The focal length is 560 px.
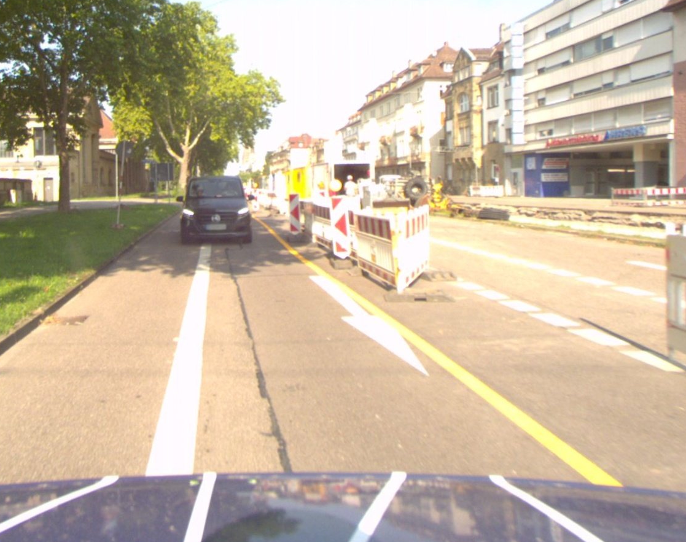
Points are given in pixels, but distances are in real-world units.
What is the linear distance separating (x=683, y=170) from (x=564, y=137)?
11.6 m

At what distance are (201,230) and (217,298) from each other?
6.13m

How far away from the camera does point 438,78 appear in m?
76.2

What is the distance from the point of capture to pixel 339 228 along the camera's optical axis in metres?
10.3

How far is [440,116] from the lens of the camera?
76820mm

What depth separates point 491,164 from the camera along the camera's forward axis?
61.1 m

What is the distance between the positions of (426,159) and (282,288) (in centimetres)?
7085

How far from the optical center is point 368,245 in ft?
28.9

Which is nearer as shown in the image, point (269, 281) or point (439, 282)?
point (439, 282)

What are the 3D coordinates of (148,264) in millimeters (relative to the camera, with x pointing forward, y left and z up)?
(11665, 4308, 106)

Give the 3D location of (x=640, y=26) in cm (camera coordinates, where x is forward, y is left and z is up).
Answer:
(4079, -1884, 1640)

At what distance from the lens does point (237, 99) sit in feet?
169

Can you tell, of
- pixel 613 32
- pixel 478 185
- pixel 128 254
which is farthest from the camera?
pixel 478 185

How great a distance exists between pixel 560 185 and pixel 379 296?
49.0 m

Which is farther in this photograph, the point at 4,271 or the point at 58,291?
the point at 4,271

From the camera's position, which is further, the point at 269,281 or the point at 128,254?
the point at 128,254

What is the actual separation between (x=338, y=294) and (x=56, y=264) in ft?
18.8

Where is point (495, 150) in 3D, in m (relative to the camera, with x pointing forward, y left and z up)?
(59.96, -14.30, 12.29)

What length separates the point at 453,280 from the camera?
9637 mm

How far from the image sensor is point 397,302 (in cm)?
751

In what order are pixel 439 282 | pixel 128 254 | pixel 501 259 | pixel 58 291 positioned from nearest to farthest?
pixel 58 291 < pixel 439 282 < pixel 501 259 < pixel 128 254

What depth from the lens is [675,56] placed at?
38293mm

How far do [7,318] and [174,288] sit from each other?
316 cm
